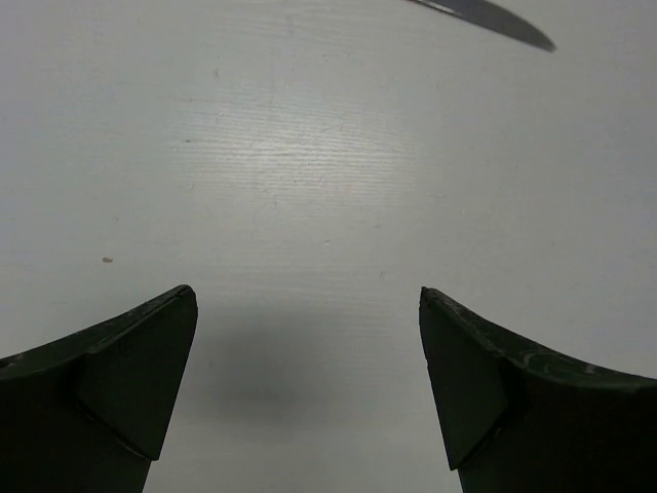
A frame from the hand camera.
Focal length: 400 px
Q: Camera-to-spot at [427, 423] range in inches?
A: approximately 12.5 inches
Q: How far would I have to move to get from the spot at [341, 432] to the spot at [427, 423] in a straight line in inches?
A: approximately 2.7 inches
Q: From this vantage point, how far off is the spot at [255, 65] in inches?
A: approximately 11.3 inches
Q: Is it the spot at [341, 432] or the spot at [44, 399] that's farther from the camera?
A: the spot at [341, 432]
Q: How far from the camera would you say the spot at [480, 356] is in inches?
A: approximately 3.6 inches
